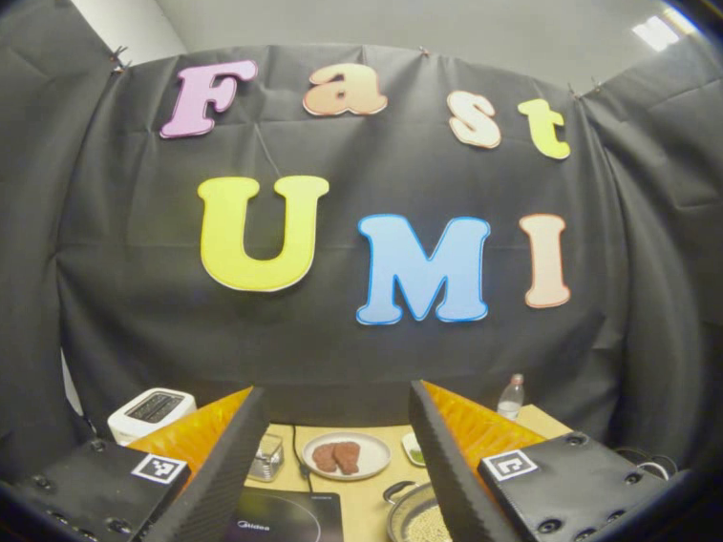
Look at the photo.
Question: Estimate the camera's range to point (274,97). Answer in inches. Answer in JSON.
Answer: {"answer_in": 30.9}

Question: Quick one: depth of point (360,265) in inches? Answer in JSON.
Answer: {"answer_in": 31.0}

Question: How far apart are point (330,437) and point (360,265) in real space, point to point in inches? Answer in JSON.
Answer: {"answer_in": 20.8}

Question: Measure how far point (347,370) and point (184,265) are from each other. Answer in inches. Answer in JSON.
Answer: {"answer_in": 21.4}

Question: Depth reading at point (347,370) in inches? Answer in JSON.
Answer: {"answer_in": 31.3}

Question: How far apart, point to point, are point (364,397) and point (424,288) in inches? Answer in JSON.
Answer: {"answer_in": 15.2}

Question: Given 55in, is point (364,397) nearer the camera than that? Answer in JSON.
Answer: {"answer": true}

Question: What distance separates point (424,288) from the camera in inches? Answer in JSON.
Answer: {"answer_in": 31.7}

